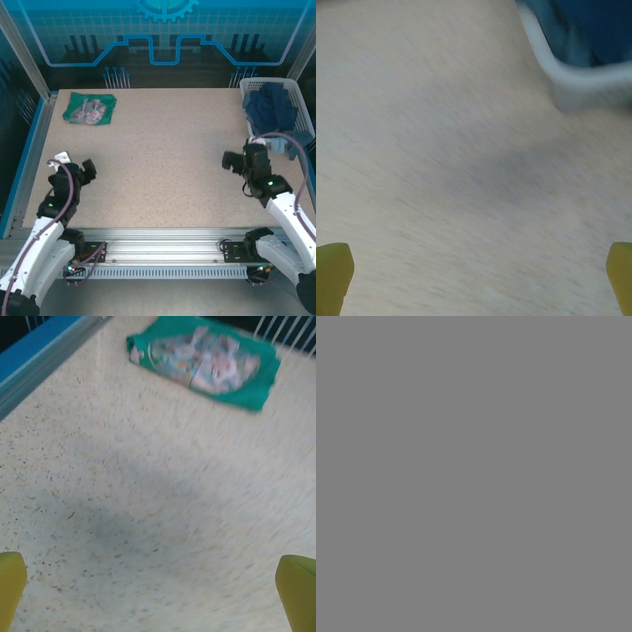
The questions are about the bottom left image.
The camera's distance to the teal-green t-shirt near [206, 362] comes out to 0.357 meters.
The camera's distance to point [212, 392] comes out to 0.362 meters.
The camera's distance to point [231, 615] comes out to 0.222 meters.
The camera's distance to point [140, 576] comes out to 0.225 meters.
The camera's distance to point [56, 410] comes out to 0.311 meters.
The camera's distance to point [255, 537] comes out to 0.267 meters.
